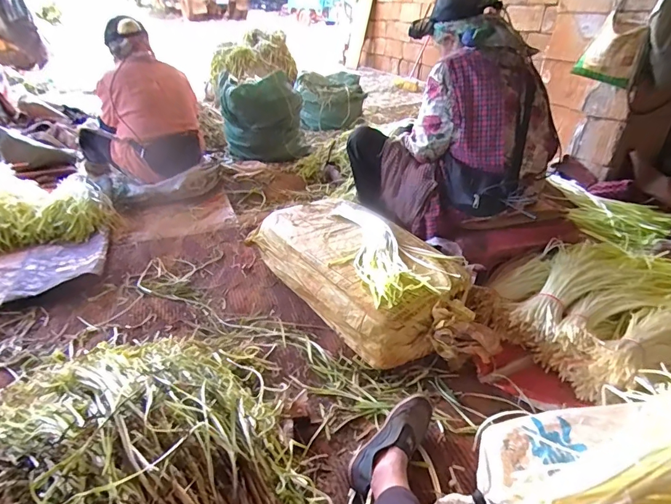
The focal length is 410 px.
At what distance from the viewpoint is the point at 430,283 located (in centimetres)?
108.3

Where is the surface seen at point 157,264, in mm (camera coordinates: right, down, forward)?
(-635, 43, 1478)

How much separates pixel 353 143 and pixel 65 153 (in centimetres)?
179.3

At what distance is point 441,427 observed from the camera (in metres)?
0.90

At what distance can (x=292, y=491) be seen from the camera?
0.72 metres

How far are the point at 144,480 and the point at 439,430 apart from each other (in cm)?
58.9

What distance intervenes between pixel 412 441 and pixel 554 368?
1.619 feet

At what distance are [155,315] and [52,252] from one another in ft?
2.02

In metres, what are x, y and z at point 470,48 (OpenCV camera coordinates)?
(0.384, -0.580, 1.183)

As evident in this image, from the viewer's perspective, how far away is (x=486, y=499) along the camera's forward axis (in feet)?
2.21

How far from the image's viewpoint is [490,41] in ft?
3.93

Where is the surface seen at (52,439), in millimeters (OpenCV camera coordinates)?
(-422, 279, 617)

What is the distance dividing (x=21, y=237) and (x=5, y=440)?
1214 millimetres

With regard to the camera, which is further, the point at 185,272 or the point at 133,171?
the point at 133,171

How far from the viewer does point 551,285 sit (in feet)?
3.74

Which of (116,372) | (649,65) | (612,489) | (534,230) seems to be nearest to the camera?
(612,489)

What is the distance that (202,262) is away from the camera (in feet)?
4.95

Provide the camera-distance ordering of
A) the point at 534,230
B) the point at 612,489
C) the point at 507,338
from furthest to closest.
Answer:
the point at 534,230 > the point at 507,338 > the point at 612,489

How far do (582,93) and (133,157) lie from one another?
2.09m

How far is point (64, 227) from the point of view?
5.387 ft

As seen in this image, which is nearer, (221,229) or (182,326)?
(182,326)

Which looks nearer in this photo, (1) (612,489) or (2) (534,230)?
(1) (612,489)

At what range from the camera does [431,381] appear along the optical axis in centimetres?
104.3
